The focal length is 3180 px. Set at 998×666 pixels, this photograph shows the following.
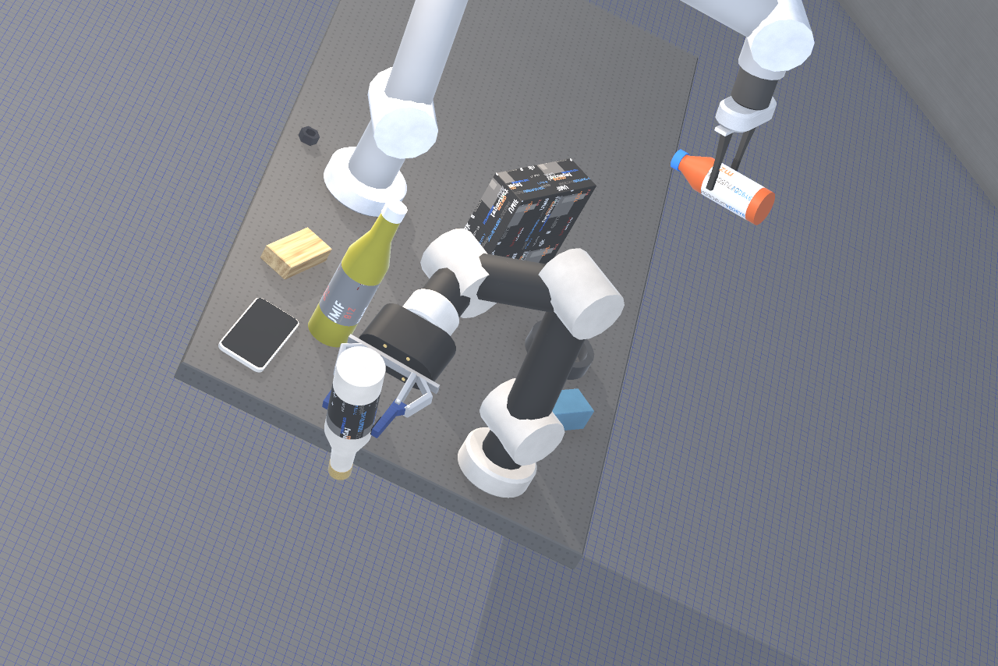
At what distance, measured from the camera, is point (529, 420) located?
4.150 meters

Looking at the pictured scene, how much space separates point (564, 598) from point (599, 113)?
847 mm

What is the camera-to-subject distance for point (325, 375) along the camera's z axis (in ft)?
13.933

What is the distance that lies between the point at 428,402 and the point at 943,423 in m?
2.480

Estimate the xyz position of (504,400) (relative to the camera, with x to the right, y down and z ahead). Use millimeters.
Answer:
(8, 88, 4173)

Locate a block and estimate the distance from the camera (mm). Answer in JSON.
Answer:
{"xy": [295, 253], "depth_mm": 4379}

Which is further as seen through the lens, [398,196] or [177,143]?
[177,143]

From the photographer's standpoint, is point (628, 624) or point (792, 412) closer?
point (628, 624)

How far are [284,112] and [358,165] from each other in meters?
1.535

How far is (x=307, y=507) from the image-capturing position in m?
5.230

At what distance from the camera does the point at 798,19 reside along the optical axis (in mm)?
4486

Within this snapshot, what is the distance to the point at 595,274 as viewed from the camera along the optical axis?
4015 mm

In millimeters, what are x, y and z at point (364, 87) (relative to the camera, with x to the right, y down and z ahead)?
(-204, -371, 4815)

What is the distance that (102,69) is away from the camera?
5.906m

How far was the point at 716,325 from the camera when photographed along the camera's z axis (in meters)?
6.169

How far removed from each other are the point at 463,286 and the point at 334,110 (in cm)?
75.5

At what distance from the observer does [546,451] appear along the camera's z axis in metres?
4.201

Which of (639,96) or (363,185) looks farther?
(639,96)
